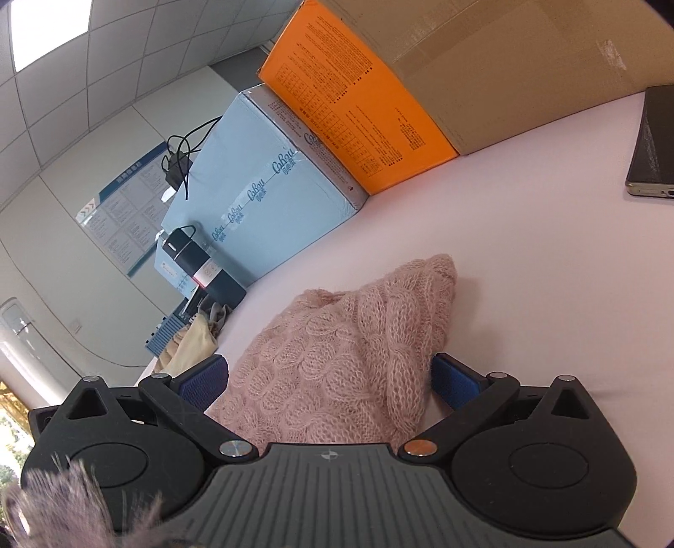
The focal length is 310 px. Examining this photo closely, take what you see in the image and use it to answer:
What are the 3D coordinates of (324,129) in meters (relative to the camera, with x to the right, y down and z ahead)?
(-0.004, -0.242, 0.460)

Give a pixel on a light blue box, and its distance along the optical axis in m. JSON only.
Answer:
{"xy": [260, 189], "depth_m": 0.538}

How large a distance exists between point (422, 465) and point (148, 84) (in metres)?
3.557

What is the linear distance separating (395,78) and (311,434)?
14.79 inches

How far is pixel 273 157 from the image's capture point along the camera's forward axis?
0.483 m

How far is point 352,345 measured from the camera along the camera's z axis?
0.394 feet

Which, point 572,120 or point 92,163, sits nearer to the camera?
point 572,120

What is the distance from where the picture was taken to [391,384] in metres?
0.106

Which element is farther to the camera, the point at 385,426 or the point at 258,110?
the point at 258,110

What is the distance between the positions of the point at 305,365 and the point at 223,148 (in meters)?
0.491

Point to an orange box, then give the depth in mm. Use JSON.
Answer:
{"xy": [357, 105], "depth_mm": 385}

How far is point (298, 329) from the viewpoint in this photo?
0.157m

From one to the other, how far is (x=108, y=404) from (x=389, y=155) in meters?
0.446

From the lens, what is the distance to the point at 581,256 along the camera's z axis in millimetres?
122

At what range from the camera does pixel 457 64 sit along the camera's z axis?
245 mm

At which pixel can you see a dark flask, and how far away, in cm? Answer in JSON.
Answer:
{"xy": [198, 265], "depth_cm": 66.2}

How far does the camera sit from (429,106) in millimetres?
309

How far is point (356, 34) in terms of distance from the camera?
27.9 centimetres

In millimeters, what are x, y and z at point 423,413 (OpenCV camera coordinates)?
(36, 49, 106)

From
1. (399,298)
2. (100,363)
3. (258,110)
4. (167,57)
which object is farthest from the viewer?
(167,57)

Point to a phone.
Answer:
(650, 143)
